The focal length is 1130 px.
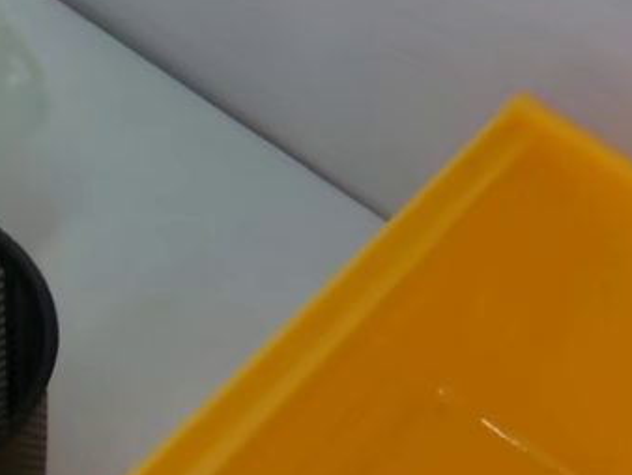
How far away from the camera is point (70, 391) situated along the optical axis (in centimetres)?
35.8

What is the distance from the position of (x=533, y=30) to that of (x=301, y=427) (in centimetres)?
16.1

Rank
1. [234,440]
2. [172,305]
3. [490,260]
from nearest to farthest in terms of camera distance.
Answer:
[234,440]
[490,260]
[172,305]

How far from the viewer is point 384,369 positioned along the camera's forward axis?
29.6 cm

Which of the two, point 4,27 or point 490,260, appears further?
point 4,27

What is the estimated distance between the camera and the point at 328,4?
400mm

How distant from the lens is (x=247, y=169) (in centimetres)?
43.6

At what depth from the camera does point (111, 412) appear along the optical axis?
35.5cm

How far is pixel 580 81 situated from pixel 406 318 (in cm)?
11.4

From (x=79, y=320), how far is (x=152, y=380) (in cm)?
3.3

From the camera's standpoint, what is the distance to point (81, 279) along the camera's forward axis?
38.7 centimetres

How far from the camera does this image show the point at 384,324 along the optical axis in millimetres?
265

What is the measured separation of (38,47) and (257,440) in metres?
0.274

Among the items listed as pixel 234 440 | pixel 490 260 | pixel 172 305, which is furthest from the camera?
pixel 172 305

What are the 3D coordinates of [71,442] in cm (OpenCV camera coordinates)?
(-7.3, 6.2, 34.6)

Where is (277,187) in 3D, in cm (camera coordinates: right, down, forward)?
(-1.4, -1.9, 43.2)

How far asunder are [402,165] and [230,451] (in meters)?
0.215

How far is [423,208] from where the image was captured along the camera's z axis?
26.6cm

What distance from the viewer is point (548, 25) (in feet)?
1.141

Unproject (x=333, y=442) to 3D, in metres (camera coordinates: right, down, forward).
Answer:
(0.005, 0.053, 0.291)

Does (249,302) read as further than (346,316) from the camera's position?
Yes

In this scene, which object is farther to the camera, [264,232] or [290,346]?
[264,232]

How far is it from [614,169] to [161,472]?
0.490ft
